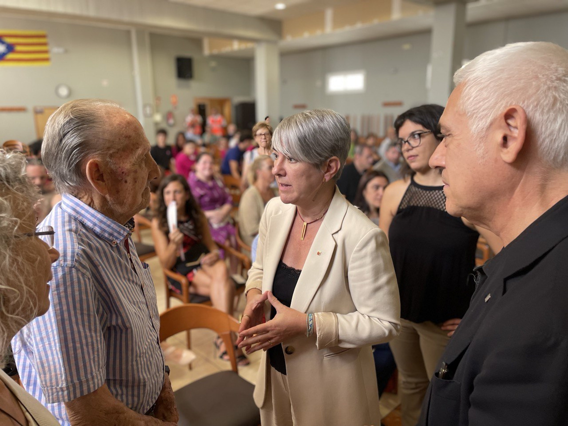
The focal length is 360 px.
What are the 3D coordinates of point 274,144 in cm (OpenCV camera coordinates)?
(-3, -24, 126)

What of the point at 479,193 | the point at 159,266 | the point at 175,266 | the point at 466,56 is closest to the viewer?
the point at 479,193

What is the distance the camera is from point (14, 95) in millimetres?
9305

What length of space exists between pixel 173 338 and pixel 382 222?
91.5 inches

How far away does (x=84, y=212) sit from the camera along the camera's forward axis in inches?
39.0

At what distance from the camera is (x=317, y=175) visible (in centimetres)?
124

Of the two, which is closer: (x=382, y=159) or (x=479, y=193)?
(x=479, y=193)

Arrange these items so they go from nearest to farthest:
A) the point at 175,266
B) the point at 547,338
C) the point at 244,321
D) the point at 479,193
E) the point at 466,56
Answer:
the point at 547,338 < the point at 479,193 < the point at 244,321 < the point at 175,266 < the point at 466,56

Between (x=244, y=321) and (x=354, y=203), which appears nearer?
(x=244, y=321)

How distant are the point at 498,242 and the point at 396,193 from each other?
1.75 ft

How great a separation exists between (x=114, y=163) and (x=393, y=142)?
19.4 feet

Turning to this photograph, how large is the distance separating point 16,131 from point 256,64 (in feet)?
21.9

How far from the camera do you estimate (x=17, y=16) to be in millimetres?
8602

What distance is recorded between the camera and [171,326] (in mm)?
1902

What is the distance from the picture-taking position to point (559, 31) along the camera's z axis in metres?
7.99

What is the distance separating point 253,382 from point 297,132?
2156 millimetres

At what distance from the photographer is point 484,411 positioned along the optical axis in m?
0.67

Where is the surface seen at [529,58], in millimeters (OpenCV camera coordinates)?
(473, -298, 696)

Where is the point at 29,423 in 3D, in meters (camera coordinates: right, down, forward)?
(-0.56, 0.46, 0.79)

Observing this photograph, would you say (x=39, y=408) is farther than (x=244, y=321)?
No

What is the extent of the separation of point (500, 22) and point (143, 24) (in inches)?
329

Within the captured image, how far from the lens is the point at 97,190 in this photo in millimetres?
1004

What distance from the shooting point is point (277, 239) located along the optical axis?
4.58 feet
